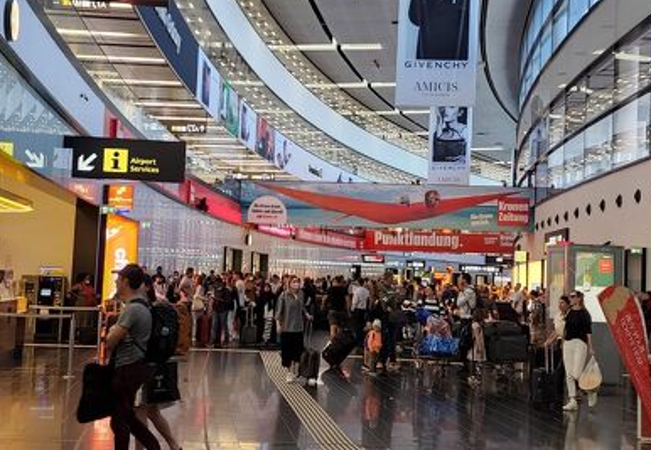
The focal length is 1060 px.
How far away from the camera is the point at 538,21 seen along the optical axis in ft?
106

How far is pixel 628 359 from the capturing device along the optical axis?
10530 millimetres

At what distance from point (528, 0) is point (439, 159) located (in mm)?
6277

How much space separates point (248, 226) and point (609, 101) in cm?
2004

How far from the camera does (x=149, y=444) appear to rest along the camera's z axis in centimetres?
744

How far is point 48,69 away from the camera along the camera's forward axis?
1613 centimetres

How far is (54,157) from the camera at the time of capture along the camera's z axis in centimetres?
1676

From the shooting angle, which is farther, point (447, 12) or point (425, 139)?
point (425, 139)

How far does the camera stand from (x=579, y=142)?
25.2 meters

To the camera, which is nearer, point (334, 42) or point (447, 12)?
point (447, 12)

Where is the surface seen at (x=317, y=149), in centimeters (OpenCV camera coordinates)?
(-38, -377, 5283)

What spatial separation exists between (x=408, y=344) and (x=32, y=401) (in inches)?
444

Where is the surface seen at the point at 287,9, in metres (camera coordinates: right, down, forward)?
(-1.27, -7.24, 35.56)

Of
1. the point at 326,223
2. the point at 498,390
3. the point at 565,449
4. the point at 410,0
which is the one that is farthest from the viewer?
the point at 326,223

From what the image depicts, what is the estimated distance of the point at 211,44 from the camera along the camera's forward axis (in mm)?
28607

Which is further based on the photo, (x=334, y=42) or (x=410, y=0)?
(x=334, y=42)

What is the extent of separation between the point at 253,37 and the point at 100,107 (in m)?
13.3

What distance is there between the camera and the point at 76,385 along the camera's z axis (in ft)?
44.6

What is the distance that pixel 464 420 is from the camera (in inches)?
456

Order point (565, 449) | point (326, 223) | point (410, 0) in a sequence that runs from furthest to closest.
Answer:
point (326, 223), point (410, 0), point (565, 449)

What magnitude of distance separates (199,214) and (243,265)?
31.7 feet

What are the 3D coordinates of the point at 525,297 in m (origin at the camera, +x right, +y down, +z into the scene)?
(4.57, 1.66, 24.49)

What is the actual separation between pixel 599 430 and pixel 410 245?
85.8 feet
